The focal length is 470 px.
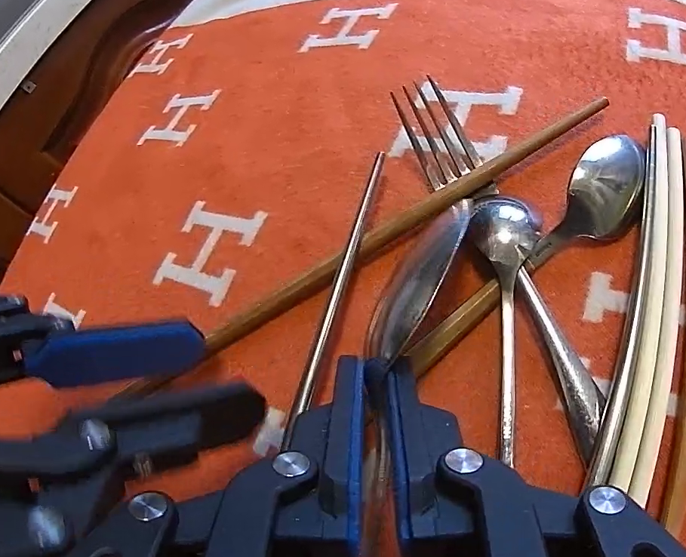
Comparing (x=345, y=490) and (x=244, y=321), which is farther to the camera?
(x=244, y=321)

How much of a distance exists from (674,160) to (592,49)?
0.073 m

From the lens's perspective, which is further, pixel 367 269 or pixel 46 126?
pixel 46 126

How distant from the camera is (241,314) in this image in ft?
0.556

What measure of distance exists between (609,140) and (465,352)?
8.7 centimetres

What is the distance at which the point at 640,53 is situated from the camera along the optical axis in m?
0.155

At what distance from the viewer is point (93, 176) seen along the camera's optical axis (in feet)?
0.898

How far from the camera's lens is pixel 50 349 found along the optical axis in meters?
0.116

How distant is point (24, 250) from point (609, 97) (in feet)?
1.193

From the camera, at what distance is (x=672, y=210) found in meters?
0.120

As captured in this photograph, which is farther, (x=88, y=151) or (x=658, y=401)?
(x=88, y=151)

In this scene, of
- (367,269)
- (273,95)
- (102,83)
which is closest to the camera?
(367,269)

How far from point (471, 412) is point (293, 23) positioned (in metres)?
0.251

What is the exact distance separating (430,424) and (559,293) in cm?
6.5

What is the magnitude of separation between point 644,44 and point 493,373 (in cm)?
16.3

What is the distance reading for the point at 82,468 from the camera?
0.076 meters

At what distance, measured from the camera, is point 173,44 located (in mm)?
321

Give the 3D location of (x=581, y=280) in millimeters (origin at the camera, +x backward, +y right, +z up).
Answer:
(-130, 73, -1)

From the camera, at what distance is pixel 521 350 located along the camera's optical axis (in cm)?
12.9

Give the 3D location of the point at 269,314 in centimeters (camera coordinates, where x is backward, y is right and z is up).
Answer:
(-16.7, -2.7, -1.3)

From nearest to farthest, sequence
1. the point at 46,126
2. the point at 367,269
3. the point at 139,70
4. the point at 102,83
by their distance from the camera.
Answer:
the point at 367,269 < the point at 139,70 < the point at 46,126 < the point at 102,83

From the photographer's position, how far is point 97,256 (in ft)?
0.760

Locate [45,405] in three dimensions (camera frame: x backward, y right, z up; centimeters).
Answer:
(-20.0, -15.6, -6.8)
